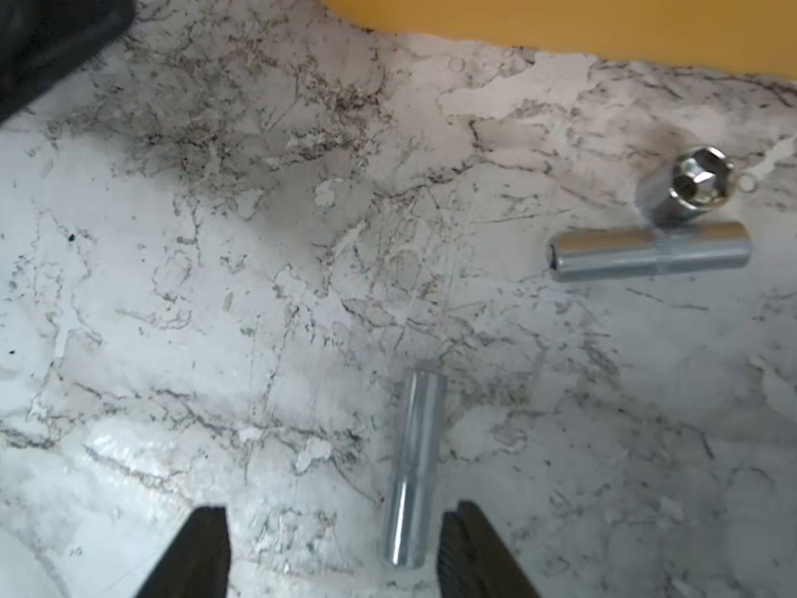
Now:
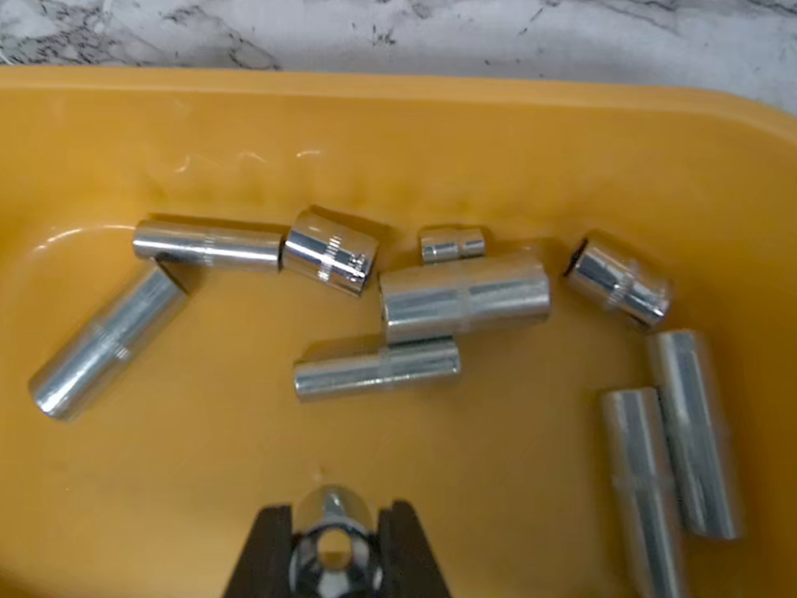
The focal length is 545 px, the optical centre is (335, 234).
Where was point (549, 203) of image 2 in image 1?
out of view
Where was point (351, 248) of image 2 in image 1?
out of view
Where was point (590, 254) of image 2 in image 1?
out of view
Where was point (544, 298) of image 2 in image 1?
out of view
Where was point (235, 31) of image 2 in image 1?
out of view
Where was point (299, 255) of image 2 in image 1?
out of view
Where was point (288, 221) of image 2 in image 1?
out of view
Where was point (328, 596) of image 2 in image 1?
moved
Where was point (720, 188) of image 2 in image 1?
out of view
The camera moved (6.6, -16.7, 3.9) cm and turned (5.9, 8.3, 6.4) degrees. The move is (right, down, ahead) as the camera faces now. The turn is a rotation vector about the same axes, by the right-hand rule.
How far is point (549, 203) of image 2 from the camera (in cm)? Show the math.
Match in image 1: out of view, so can't triangulate
Estimated depth ~ 15.4 cm
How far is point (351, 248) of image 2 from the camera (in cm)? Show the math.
Match in image 1: out of view, so can't triangulate
Estimated depth ~ 15.9 cm
